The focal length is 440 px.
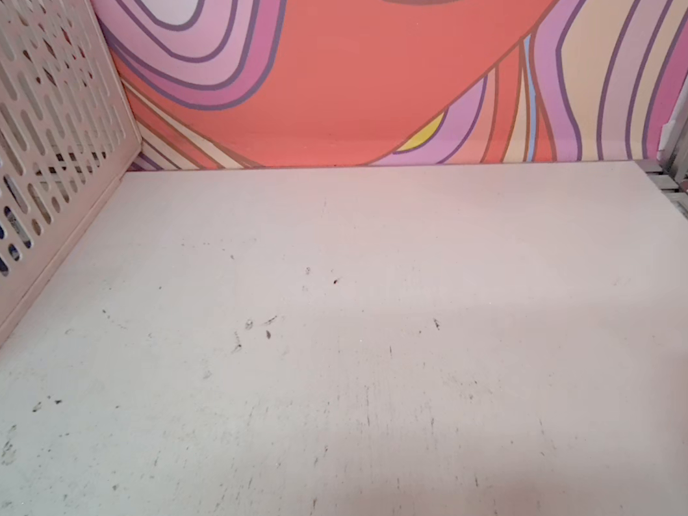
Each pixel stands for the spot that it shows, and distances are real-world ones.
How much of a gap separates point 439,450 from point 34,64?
32.6 cm

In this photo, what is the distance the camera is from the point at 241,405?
0.223 metres

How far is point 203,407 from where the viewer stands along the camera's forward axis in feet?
0.734

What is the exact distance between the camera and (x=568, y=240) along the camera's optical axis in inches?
12.21

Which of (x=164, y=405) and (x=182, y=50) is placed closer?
(x=164, y=405)

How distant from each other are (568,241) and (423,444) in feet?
0.639

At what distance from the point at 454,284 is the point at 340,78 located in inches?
8.12

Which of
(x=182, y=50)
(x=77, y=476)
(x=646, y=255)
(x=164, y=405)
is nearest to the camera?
(x=77, y=476)

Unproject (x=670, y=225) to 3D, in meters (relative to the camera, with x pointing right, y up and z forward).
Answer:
(0.255, 0.024, 0.313)

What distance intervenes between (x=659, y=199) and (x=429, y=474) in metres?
0.308

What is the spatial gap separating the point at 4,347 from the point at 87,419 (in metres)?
0.078

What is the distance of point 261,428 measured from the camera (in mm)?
211

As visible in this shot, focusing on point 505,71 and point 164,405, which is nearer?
point 164,405

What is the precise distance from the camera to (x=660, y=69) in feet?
1.187

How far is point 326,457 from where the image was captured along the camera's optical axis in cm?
19.7

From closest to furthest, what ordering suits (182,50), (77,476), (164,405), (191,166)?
(77,476) → (164,405) → (182,50) → (191,166)

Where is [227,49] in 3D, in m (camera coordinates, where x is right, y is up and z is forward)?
(-0.092, 0.156, 0.390)

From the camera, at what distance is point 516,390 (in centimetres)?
21.4

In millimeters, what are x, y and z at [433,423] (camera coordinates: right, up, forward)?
(44, -76, 205)

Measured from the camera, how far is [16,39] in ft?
0.986

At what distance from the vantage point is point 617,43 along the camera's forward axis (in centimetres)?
35.4

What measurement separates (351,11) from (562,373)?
0.299 metres

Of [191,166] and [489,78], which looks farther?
[191,166]
